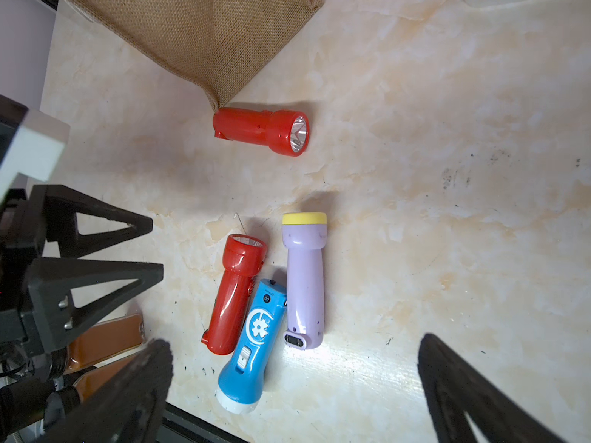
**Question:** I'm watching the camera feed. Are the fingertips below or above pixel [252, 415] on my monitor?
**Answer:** above

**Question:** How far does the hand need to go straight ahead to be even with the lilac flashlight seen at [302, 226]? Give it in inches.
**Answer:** 5.7in

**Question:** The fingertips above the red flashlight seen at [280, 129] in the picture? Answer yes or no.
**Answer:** no

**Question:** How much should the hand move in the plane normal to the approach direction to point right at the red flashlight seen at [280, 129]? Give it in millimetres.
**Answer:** left: 18mm, up: 38mm

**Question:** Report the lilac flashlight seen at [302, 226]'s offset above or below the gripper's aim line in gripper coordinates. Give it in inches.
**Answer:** down: 1.4in

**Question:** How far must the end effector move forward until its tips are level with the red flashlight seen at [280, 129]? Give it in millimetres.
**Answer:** 209mm

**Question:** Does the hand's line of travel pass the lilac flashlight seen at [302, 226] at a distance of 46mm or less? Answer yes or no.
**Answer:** yes

